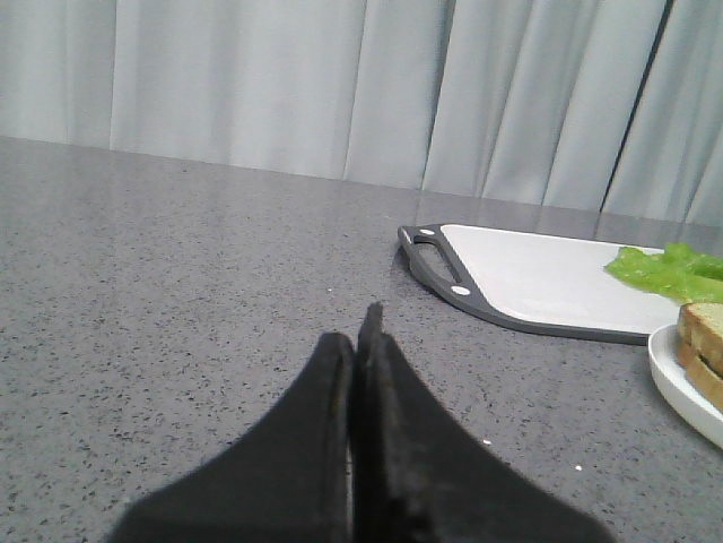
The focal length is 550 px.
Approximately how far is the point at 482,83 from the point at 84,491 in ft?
2.260

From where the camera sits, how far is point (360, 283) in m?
0.445

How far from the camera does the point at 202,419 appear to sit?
0.262m

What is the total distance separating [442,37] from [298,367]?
565 millimetres

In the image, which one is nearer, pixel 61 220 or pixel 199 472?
pixel 199 472

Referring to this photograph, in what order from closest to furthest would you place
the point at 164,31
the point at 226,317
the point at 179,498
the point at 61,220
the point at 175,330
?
the point at 179,498 < the point at 175,330 < the point at 226,317 < the point at 61,220 < the point at 164,31

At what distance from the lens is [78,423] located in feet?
0.812

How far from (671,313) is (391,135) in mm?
436

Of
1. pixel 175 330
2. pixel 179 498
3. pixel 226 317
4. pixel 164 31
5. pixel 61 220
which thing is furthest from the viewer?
pixel 164 31

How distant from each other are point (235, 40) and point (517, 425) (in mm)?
607

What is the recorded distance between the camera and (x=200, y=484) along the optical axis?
62 millimetres

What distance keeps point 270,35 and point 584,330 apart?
21.06 inches

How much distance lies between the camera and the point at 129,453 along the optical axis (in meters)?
0.235

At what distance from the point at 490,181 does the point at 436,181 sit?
3.23 inches

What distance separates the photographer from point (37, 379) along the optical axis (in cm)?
27.3

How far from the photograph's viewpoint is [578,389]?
337mm

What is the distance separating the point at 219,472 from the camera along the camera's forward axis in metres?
0.066

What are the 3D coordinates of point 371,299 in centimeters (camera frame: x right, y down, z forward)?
(0.6, 4.0, 41.7)

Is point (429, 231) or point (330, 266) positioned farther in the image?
point (429, 231)

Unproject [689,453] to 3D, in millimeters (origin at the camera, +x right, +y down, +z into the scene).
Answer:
(171, 108, 291)

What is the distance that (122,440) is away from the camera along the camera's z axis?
0.241 meters

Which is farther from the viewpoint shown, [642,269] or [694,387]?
[642,269]

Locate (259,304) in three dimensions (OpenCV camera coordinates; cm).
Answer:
(-7.1, 4.0, 38.3)
